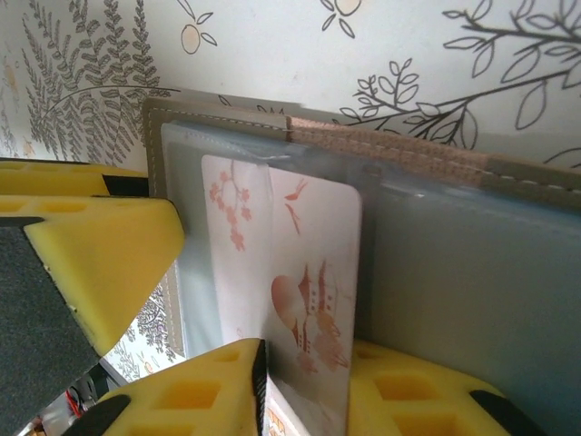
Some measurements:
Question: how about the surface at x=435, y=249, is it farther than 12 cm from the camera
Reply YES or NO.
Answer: NO.

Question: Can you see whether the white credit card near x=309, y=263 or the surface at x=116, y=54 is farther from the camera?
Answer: The surface at x=116, y=54.

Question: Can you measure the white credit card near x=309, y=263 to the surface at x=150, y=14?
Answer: Approximately 9.6 cm.

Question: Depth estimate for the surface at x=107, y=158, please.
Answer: Approximately 15.9 cm.

